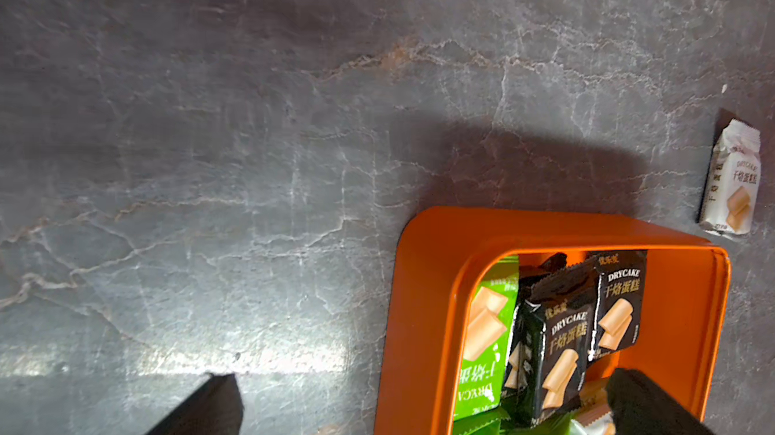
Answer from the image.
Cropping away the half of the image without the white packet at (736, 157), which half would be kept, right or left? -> right
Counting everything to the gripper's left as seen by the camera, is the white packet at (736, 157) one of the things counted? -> no
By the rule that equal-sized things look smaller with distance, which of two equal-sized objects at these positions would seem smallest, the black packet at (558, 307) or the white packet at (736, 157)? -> the white packet
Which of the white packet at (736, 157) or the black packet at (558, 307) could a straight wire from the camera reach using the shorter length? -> the black packet
